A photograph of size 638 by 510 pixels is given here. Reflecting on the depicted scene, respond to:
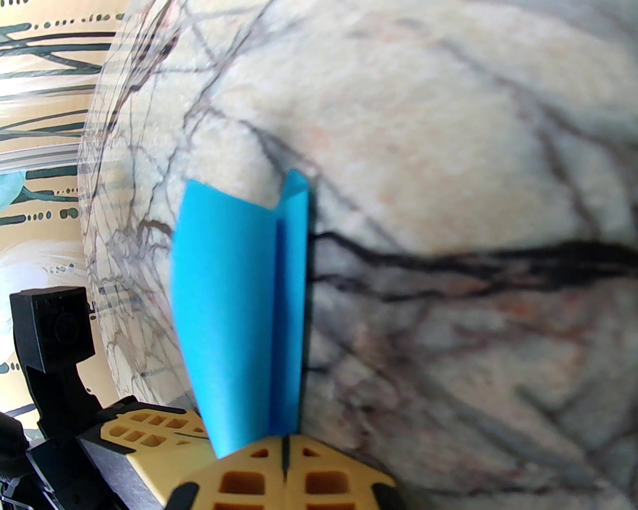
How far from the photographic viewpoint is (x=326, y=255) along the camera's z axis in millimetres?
73

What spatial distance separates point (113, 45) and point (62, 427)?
0.311 m

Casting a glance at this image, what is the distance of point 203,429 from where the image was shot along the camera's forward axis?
13.1 cm

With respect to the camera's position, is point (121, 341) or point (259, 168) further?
point (121, 341)

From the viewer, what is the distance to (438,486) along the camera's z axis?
0.182ft

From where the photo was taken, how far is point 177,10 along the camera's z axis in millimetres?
117

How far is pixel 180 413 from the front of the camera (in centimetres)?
14.8

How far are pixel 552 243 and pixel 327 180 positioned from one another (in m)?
0.047

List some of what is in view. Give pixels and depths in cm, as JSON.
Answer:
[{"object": "upright creased paper plane", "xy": [239, 319], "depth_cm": 7.6}]

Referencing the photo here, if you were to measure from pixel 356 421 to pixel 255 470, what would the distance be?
27 mm

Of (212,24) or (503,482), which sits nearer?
(503,482)

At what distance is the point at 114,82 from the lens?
0.220 m

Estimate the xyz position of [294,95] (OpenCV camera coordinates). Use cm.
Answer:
(0.1, -3.8, 7.2)

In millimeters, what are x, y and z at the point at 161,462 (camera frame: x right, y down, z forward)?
(-51, 82, 108)

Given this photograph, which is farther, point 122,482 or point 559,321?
point 122,482

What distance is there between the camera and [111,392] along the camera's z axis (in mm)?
578

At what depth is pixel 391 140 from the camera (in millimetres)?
56

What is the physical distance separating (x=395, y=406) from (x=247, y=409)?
0.039 metres
